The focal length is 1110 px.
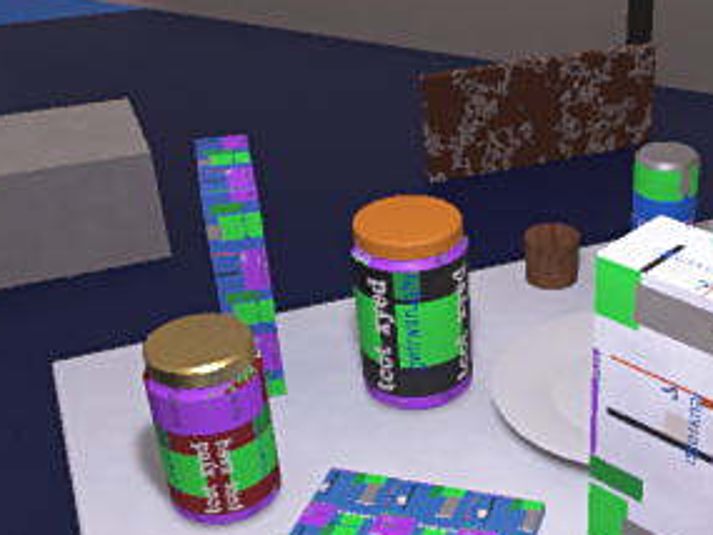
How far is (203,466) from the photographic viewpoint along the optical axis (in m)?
0.713

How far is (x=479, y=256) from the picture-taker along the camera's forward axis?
112.62 inches

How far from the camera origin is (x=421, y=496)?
28.79 inches

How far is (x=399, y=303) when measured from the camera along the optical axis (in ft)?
2.570
